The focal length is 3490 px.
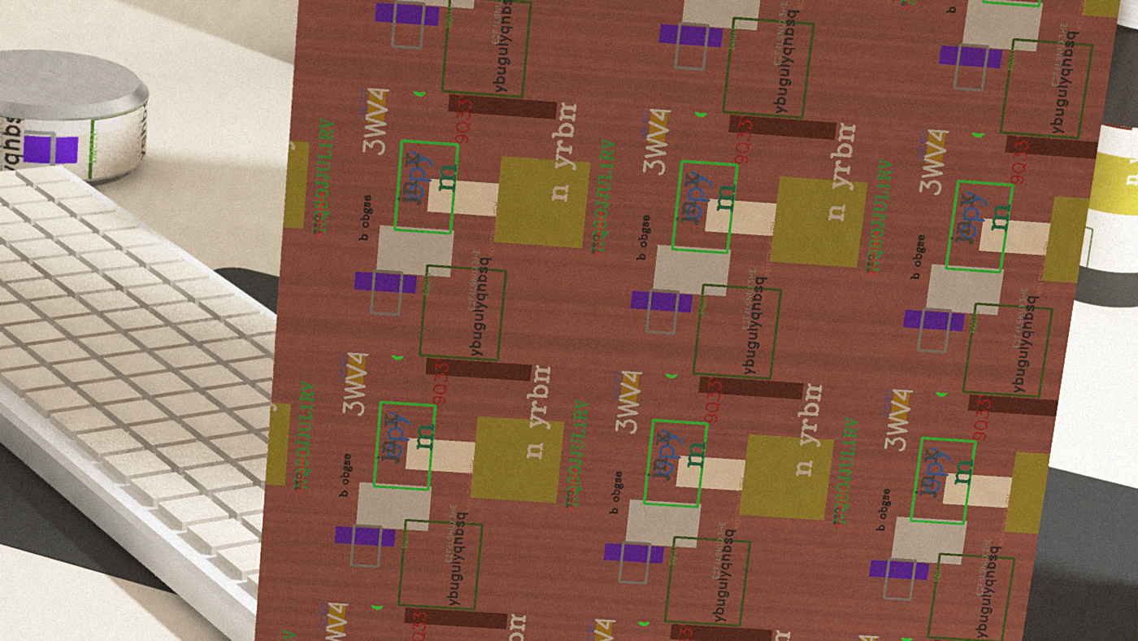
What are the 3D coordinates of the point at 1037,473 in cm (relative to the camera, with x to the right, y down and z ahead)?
(11.7, 3.8, 86.9)

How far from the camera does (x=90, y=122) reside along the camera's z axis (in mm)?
1388

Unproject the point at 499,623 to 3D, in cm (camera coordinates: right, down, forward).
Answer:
(-1.7, 7.6, 87.6)

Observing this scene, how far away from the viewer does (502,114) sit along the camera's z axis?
2.718 ft

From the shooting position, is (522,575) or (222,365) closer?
(522,575)

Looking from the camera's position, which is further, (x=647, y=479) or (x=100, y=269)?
(x=100, y=269)

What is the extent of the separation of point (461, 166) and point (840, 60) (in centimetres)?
9.4

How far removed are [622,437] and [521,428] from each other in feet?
0.082

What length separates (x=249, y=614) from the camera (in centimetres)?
101.7

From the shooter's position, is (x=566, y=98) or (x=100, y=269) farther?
(x=100, y=269)

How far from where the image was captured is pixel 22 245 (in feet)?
4.202

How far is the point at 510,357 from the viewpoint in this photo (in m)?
0.851

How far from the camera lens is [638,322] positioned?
84.9 centimetres

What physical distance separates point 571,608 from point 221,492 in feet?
0.786

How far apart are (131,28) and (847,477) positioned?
0.818 meters

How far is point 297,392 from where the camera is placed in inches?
33.49

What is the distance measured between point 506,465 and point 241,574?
0.649 feet

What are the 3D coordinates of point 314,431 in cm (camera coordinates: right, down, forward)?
(-6.2, 2.7, 85.5)

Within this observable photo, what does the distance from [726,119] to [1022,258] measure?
82 millimetres

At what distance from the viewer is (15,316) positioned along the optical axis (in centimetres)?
121.3

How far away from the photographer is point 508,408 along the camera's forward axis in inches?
33.68
